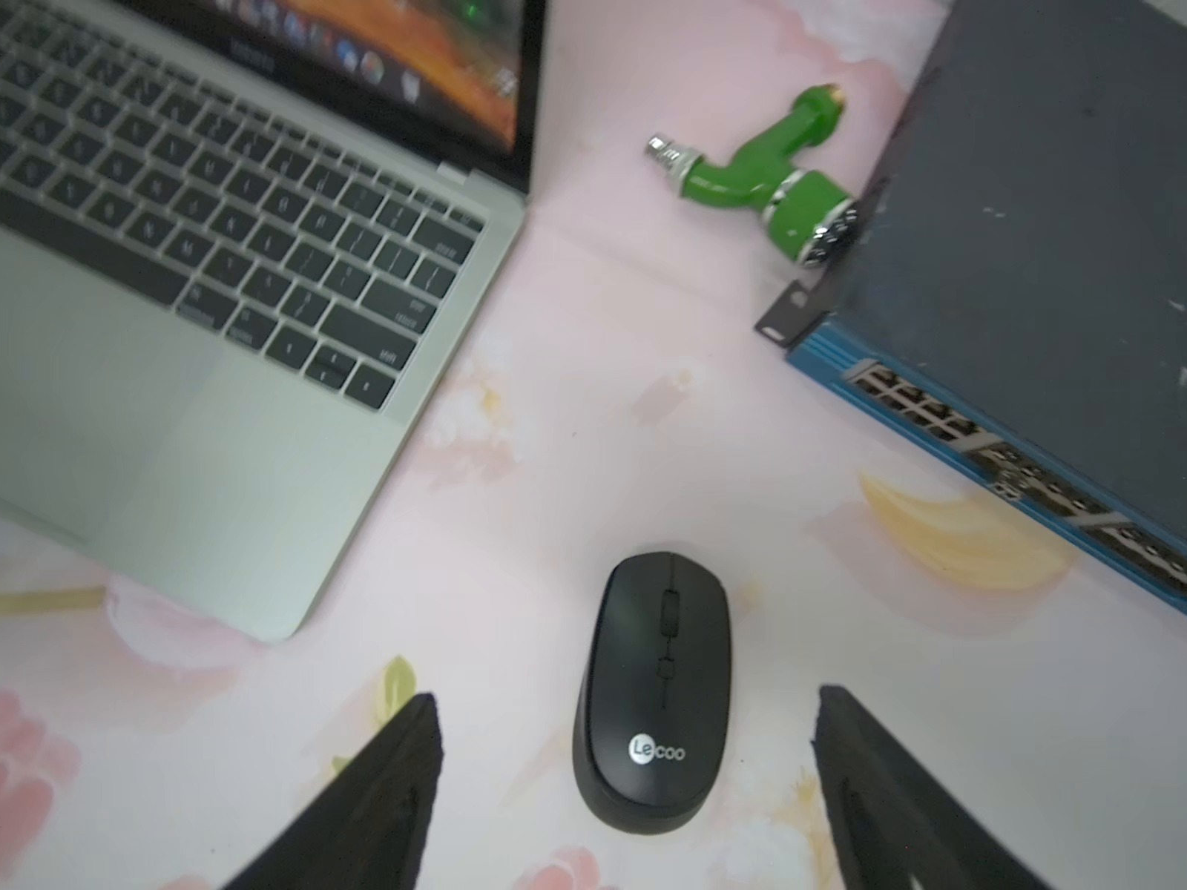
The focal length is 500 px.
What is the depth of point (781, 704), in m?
0.227
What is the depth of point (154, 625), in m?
0.200
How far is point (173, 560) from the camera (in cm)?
19.8
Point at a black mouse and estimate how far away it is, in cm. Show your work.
Location: (651, 695)
Endpoints: (583, 677), (729, 710)
Apparent size = sqrt((729 - 583)**2 + (710 - 677)**2) = 150 px
True size ~ 5.9 cm
Depth = focal length * true size / apparent size = 500 * 5.9 / 150 = 19.7 cm
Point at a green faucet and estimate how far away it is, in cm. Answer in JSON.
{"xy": [766, 179], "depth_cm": 25.7}
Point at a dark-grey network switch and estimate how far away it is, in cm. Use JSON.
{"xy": [1113, 270], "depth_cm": 25.3}
